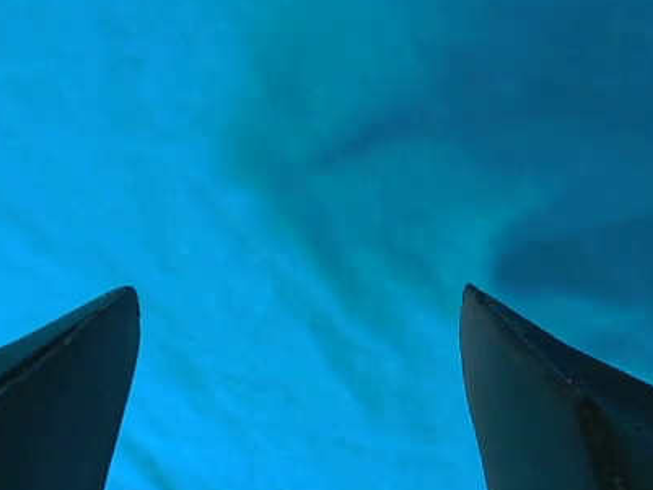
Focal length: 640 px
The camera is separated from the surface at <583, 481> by 8.0 cm.
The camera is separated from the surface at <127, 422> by 24.8 cm.
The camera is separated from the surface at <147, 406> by 23.9 cm.
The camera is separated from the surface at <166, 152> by 17.5 cm.
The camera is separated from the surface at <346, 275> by 17.6 cm.
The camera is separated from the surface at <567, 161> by 13.8 cm.
